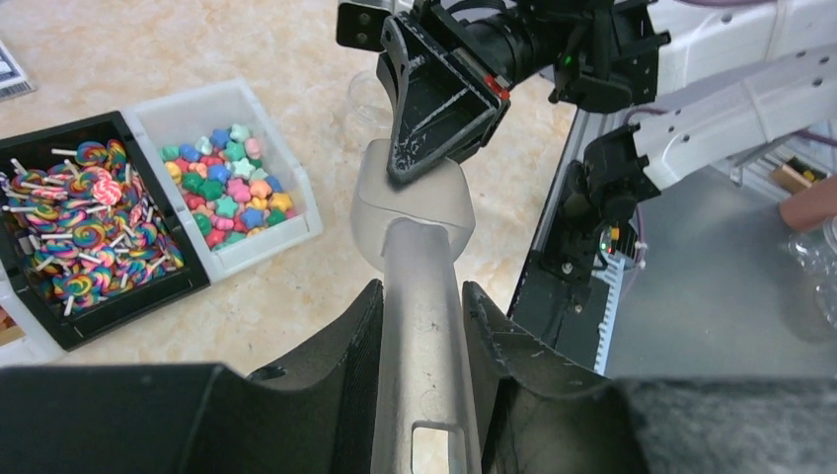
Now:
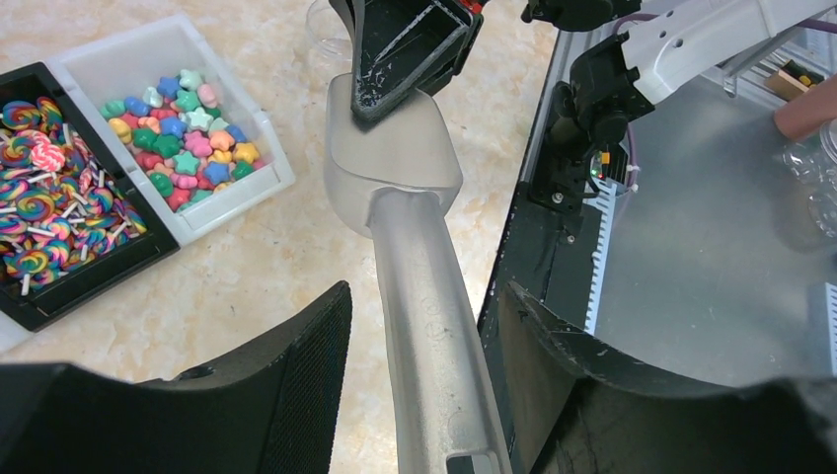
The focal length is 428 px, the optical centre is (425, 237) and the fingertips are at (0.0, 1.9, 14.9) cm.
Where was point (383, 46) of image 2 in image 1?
[420, 120]
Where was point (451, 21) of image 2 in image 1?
[482, 103]
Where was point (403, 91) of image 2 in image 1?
[434, 159]
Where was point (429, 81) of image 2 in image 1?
[458, 152]
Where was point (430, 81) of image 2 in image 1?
[459, 152]
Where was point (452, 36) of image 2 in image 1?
[482, 116]
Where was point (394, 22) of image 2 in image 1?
[432, 99]
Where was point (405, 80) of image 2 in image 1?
[436, 150]
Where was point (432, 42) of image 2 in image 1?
[463, 119]
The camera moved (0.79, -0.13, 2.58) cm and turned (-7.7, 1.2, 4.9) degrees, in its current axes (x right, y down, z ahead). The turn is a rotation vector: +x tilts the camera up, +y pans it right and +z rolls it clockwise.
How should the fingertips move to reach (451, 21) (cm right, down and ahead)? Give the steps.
Same point in image 1: (482, 103)
Lens distortion: small, but the parallax is too slight for a reliable depth
Estimated depth ≈ 23.7 cm
Right of the camera = (x - centre x) · depth / focal length = (451 - 425) · 23.7 / 428 = 1.4 cm
Down from the camera = (y - centre y) · depth / focal length = (21 - 237) · 23.7 / 428 = -12.0 cm
From the fingertips = (right, down, depth) - fingertips = (1.4, -12.0, 23.7) - (0.0, 1.9, 14.9) = (1.4, -13.9, 8.8) cm
Would the fingertips close on that exact spot? no
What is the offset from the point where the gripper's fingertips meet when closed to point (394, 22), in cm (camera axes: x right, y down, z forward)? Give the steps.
Same point in image 1: (432, 99)
Lens distortion: small, but the parallax is too slight for a reliable depth
Estimated depth ≈ 24.2 cm
Right of the camera = (x - centre x) · depth / focal length = (394 - 425) · 24.2 / 428 = -1.8 cm
Down from the camera = (y - centre y) · depth / focal length = (22 - 237) · 24.2 / 428 = -12.2 cm
From the fingertips = (right, down, depth) - fingertips = (-1.8, -12.2, 24.2) - (0.0, 1.9, 14.9) = (-1.8, -14.1, 9.3) cm
Would the fingertips close on that exact spot? no
